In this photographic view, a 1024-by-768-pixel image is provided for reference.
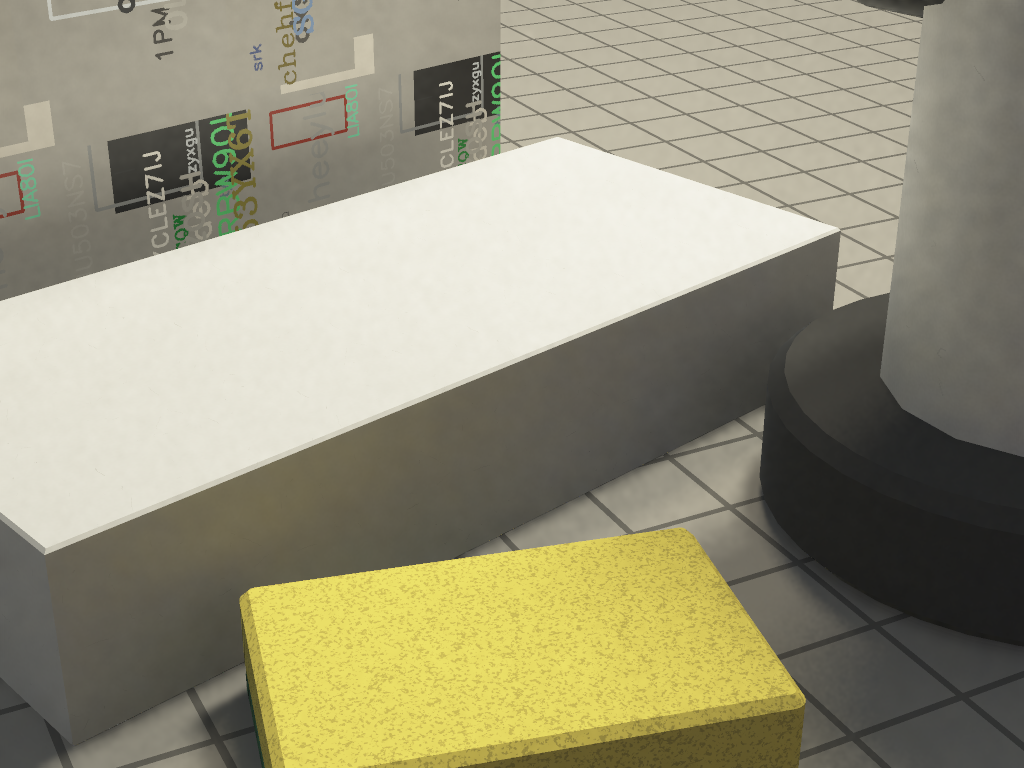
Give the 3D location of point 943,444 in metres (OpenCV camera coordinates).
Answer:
(0.101, 0.014, 0.372)

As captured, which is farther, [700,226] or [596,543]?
[700,226]

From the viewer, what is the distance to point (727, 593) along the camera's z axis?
333 mm

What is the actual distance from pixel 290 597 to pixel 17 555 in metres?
0.055

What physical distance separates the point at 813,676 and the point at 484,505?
0.298ft

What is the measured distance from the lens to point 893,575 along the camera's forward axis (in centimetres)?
36.5

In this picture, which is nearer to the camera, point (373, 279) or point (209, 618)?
point (209, 618)

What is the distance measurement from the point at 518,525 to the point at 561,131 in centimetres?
32.9

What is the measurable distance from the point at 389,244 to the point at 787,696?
0.196 m

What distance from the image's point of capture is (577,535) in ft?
1.316

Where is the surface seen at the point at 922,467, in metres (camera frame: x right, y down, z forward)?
(0.093, 0.019, 0.362)

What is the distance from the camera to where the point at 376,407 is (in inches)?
14.15

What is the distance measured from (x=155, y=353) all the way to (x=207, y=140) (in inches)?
4.67

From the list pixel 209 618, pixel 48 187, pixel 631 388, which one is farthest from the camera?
pixel 48 187

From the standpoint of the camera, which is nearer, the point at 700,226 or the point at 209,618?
the point at 209,618

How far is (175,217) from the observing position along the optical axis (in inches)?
19.05

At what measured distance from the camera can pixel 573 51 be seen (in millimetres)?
816

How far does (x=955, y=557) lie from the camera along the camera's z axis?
0.353 meters

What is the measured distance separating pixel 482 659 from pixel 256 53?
0.241m

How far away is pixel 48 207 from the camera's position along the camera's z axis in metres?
0.454

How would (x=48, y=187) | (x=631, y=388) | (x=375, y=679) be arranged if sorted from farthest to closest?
(x=48, y=187) → (x=631, y=388) → (x=375, y=679)

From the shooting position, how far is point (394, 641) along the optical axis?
31.7cm

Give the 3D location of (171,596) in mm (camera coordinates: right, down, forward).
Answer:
(-71, 44, 331)
